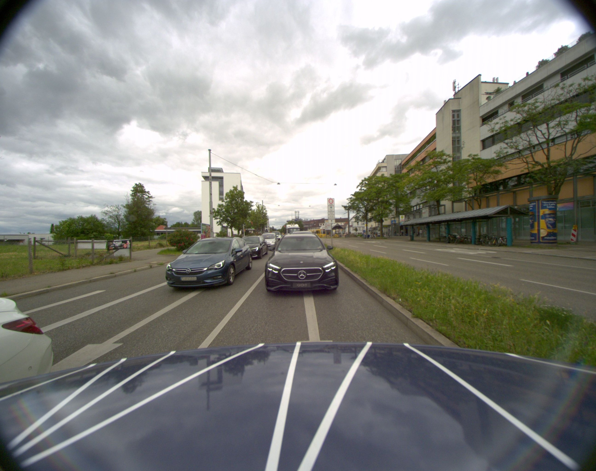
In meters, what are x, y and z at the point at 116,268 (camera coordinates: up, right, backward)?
(-1.52, -9.17, -10.53)

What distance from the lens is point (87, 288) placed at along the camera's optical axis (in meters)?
7.03

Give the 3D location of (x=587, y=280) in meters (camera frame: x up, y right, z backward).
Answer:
(-1.55, 10.55, -7.67)

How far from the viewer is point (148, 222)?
5028 cm

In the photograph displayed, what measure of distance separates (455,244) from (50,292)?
29.6 m

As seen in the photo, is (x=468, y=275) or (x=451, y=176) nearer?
(x=468, y=275)

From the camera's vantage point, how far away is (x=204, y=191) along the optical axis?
7505cm

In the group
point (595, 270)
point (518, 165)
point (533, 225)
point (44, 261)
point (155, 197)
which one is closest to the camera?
point (595, 270)

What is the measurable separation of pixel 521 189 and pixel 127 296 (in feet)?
127

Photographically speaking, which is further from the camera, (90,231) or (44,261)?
(90,231)

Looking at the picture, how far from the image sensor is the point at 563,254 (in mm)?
14002

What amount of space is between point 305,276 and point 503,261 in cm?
1469

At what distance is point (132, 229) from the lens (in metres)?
48.2

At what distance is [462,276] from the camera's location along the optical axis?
8004mm

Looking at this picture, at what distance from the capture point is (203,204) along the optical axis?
7496 centimetres

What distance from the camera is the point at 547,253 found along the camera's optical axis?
1451 cm

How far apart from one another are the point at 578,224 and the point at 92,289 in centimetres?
3778

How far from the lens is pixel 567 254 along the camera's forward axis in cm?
1387

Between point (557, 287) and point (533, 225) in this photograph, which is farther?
point (533, 225)

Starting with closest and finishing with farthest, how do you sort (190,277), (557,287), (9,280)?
(190,277) < (557,287) < (9,280)

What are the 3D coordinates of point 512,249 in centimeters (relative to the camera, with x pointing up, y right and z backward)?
(-99, 1778, -1746)

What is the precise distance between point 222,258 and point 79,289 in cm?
506

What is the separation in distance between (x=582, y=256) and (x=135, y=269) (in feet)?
84.7
